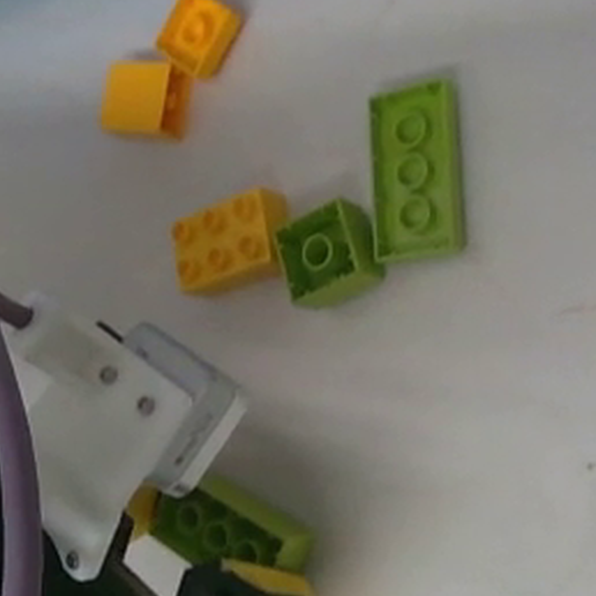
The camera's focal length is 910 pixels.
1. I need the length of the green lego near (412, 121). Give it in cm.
6.4 cm
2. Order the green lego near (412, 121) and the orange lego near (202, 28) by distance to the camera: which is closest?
The green lego
